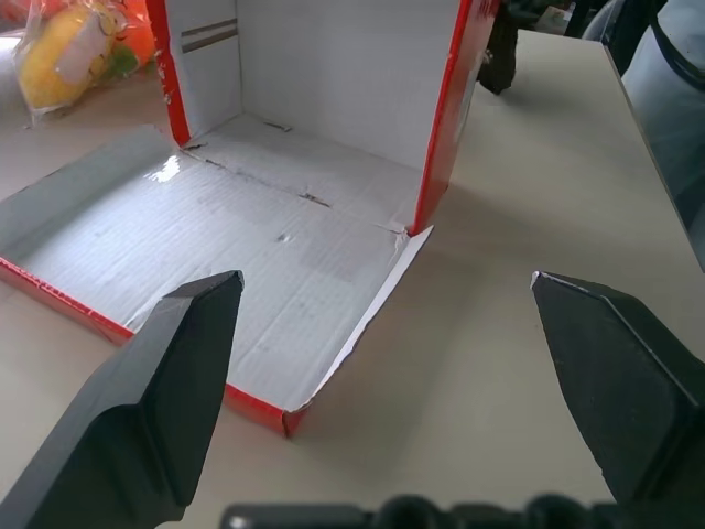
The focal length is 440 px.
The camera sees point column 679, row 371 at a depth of 6.3 centimetres.
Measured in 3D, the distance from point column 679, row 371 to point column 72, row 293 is 26.2 centimetres.
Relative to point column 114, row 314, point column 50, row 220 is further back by 4.8 centimetres.
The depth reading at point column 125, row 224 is 27.4 centimetres.
